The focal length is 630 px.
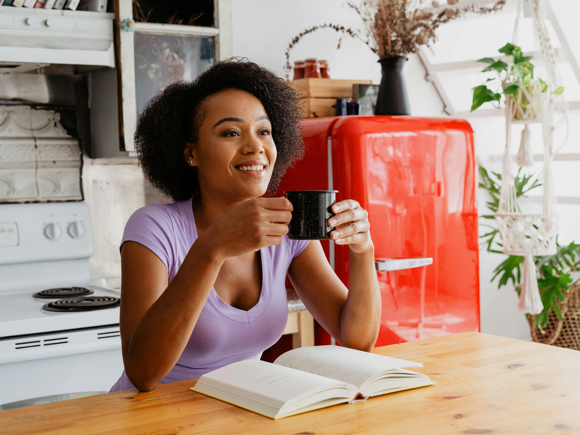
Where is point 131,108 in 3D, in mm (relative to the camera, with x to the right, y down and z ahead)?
(-545, -377, 2171)

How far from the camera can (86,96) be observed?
2.48m

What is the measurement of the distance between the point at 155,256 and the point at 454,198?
4.64ft

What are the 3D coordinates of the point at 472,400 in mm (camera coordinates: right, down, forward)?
(277, 279, 960)

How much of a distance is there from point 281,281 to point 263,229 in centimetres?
48

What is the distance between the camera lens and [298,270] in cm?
159

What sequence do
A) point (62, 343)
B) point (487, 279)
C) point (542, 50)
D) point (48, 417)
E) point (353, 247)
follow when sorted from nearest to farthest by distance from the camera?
point (48, 417) → point (353, 247) → point (62, 343) → point (542, 50) → point (487, 279)

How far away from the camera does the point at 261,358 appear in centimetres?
246

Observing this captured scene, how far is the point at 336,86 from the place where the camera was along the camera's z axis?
2.58m

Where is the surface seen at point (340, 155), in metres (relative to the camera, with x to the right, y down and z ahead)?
(0.18, -0.22, 2.18)

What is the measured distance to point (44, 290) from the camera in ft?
7.52

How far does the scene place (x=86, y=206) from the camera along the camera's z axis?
243 centimetres

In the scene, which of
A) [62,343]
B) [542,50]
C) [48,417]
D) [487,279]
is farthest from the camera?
[487,279]

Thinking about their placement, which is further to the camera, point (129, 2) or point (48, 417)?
point (129, 2)

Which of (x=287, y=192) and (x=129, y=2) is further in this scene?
(x=129, y=2)

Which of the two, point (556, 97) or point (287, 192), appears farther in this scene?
point (556, 97)

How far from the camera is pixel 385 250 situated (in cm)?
221

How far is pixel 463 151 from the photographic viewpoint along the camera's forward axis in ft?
7.84

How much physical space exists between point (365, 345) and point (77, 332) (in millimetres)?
913

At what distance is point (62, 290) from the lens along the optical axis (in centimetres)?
222

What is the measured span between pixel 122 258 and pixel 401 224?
1190mm

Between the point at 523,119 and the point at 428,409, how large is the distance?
179 centimetres

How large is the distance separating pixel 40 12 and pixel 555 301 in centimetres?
253
